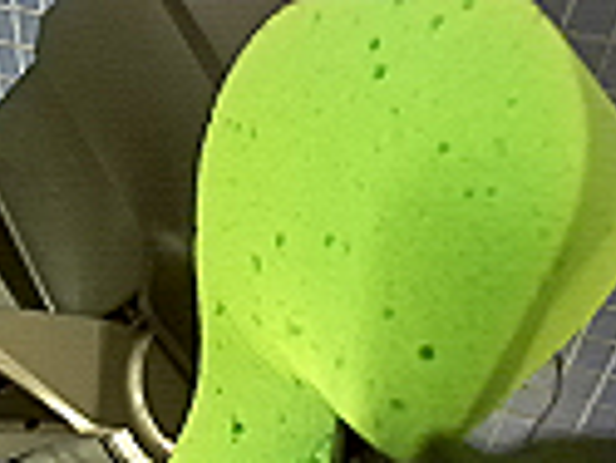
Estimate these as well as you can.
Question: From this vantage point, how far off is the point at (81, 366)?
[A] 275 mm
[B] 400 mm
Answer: A

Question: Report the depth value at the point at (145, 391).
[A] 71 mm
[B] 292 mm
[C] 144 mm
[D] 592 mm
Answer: B

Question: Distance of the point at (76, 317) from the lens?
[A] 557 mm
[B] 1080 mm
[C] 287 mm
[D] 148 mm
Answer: C

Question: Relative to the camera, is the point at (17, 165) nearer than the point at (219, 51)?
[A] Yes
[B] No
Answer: B

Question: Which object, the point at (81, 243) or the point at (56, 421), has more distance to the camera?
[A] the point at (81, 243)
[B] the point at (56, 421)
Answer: A

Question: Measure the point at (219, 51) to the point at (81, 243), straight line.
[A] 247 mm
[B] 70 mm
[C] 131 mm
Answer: A

